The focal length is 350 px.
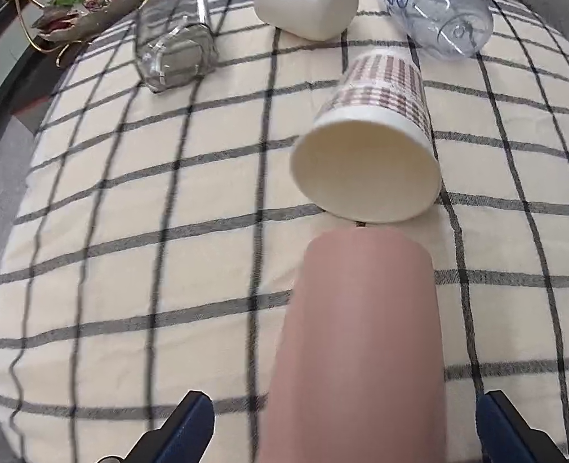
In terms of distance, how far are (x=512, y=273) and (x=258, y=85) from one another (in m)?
0.224

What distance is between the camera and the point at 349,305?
11.6 centimetres

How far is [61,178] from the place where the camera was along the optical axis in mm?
249

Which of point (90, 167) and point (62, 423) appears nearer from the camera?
point (62, 423)

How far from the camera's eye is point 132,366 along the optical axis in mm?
177

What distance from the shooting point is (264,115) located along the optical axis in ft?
0.788

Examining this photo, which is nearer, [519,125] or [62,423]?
[62,423]

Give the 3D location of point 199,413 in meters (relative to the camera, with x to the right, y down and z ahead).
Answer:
(-0.029, 0.055, 0.096)

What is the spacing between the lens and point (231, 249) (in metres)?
0.198

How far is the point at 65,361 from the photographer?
183 millimetres

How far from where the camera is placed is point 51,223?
0.757 feet

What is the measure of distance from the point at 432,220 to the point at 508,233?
51 millimetres

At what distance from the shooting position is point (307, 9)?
0.774 feet

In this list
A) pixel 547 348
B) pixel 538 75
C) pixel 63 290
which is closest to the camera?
pixel 547 348

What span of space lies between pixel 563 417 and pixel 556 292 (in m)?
0.078

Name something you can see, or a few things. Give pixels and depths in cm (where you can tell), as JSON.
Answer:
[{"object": "glass", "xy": [174, 44]}, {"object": "checked paper cup", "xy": [372, 143], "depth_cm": 14.5}, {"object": "checked tablecloth", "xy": [124, 211], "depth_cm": 22.1}, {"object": "clear plastic cup", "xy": [431, 8]}, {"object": "pink cup", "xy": [358, 374]}]

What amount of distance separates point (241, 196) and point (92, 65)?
286mm

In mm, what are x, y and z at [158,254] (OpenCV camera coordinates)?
(-78, 11, 204)
